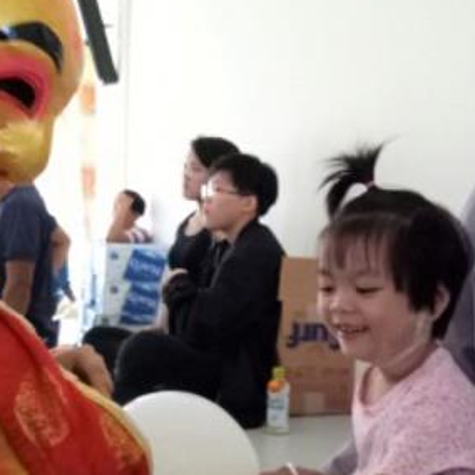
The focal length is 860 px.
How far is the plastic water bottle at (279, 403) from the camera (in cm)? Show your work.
Edges: (280, 364), (276, 433)
Physical span ≈ 17.1 cm
Span in pixels = √((280 - 276)² + (433 - 364)²) = 69 px
Depth = focal length × physical span / span in pixels = 860 × 17.1 / 69 = 213.1 cm
